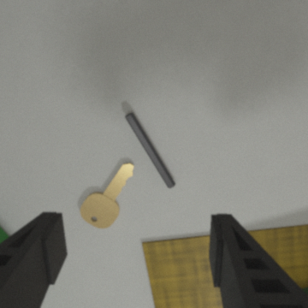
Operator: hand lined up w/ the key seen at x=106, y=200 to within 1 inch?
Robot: No
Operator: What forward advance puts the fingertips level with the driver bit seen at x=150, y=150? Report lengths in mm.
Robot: Approx. 88 millimeters
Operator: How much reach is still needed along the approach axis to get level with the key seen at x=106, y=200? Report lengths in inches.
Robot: Approx. 3.5 inches
